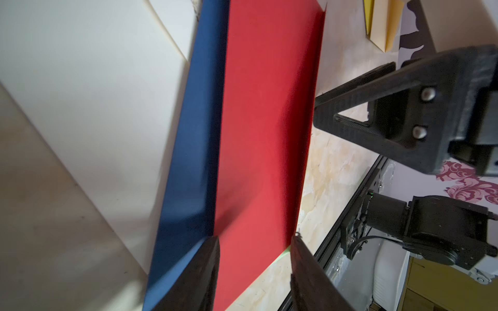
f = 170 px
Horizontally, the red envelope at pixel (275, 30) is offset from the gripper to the right.
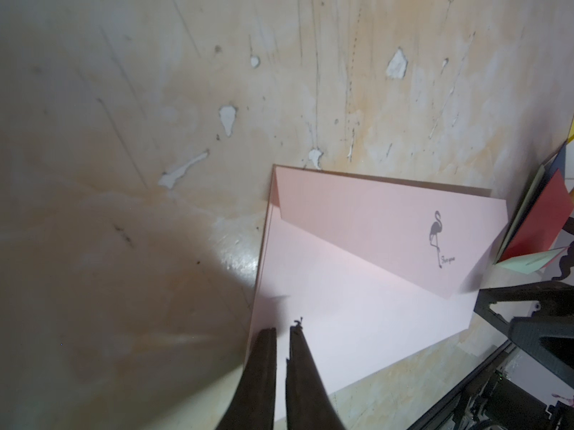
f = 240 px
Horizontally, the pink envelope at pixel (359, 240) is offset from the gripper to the right.
